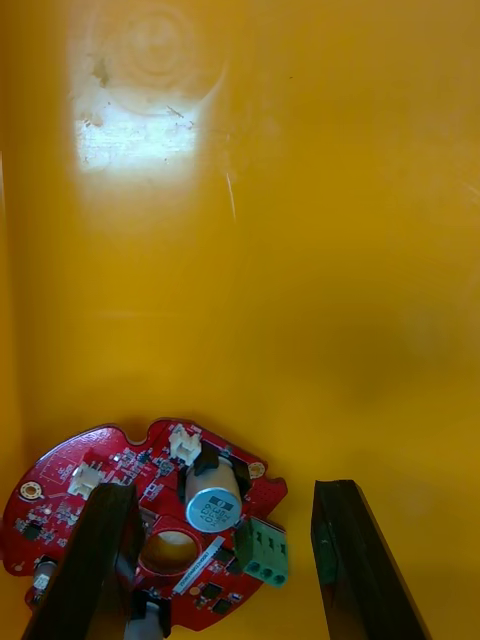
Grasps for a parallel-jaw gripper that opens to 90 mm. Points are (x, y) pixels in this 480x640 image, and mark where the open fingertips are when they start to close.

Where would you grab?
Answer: [[204, 544], [226, 389]]

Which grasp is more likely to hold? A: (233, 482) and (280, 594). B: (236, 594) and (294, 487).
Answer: B

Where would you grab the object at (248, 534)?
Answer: [[245, 578], [280, 503]]

